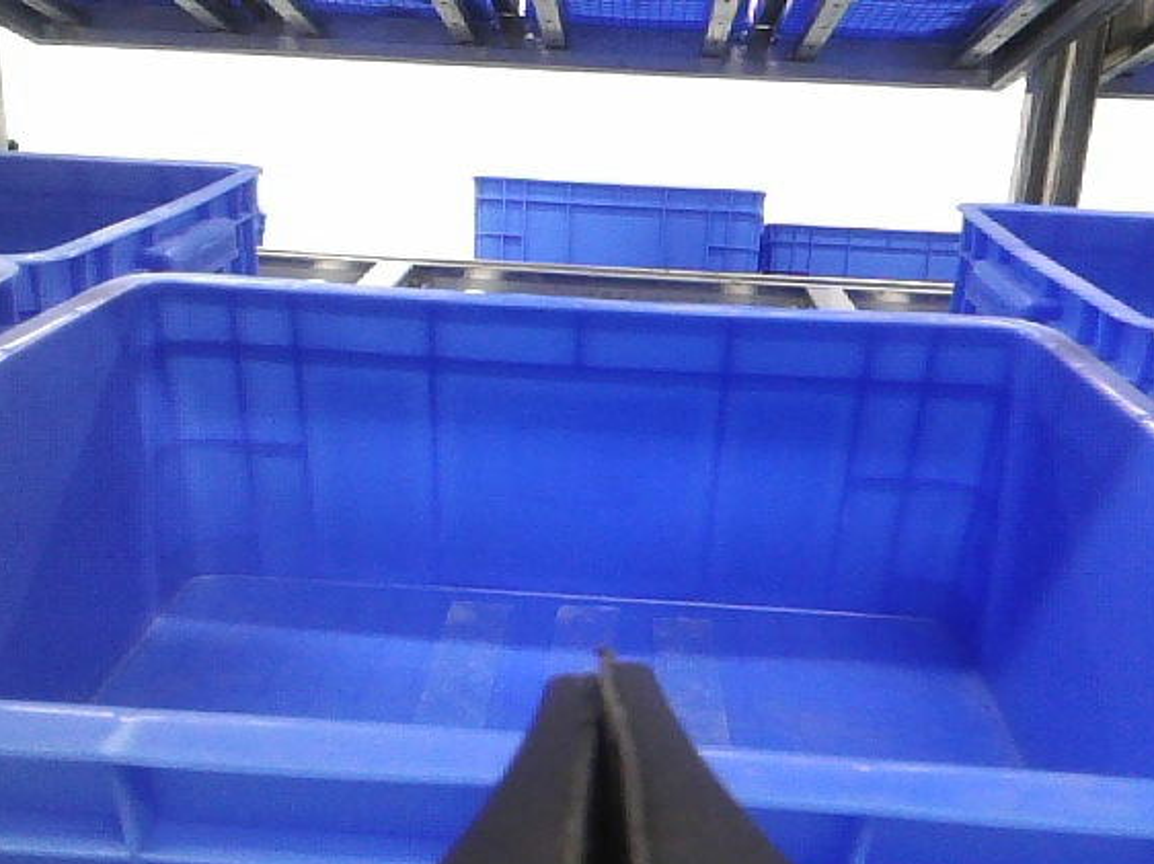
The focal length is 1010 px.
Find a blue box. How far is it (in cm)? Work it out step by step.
Position in the image: (530, 220)
Endpoints: (477, 218), (760, 232)
Apparent size = √((760 − 477)² + (232 − 218)²) = 283 px
True size ≈ 41.5 cm
Distance from the camera = focal length × true size / apparent size = 1010 × 41.5 / 283 = 148.1 cm
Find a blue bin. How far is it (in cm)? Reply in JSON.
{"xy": [280, 542], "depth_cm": 52.1}
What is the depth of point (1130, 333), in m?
0.49
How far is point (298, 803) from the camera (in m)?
0.19
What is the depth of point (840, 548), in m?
0.51
